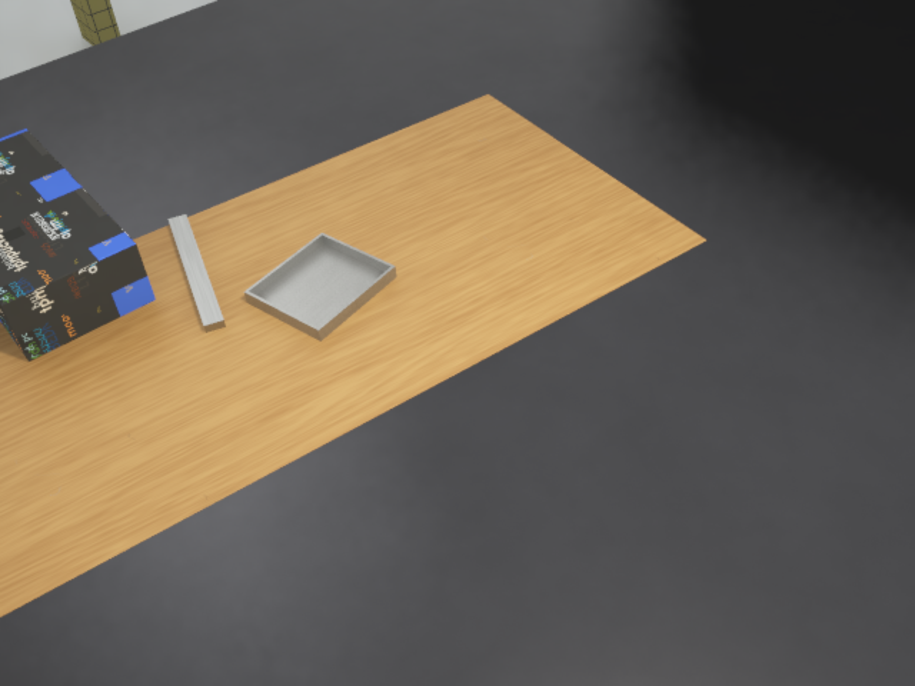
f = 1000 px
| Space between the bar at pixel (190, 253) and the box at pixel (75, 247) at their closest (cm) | 2.8 |
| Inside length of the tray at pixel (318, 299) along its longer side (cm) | 8.2 |
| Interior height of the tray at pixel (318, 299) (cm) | 0.9 |
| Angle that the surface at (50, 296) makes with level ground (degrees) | 90 |
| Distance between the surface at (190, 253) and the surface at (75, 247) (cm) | 9.5 |
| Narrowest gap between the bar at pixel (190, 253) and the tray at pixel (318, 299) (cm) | 2.1 |
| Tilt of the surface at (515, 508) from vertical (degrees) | 90 |
